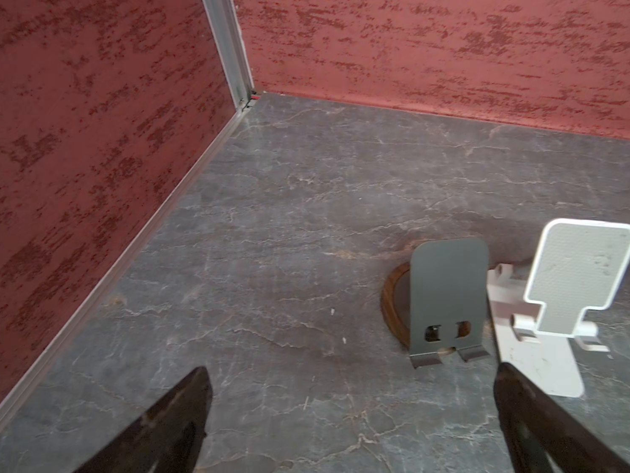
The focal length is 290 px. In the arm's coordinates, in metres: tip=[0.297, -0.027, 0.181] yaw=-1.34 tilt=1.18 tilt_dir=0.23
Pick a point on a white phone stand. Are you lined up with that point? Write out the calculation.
White phone stand: pixel (584, 252)
Where the gripper would land, going straight down: (348, 440)
Error right in the picture ≈ 0.177 m
Error up in the picture ≈ 0.096 m
Picture right, in the arm's axes = (cos(yaw), sin(yaw)) = (cos(-1.34), sin(-1.34)) = (0.229, -0.973)
Picture up, in the arm's axes = (-sin(yaw), cos(yaw)) = (0.973, 0.229)
Move = error right * picture right + error up * picture up = 0.177 * (0.229, -0.973) + 0.096 * (0.973, 0.229) = (0.134, -0.150) m
New position = tip + move = (0.297, -0.027) + (0.134, -0.150) = (0.431, -0.177) m
Distance to move = sqrt(0.134^2 + (-0.150)^2) = 0.201 m
Lined up (within 0.02 m)? 0.201 >= 0.02, so no
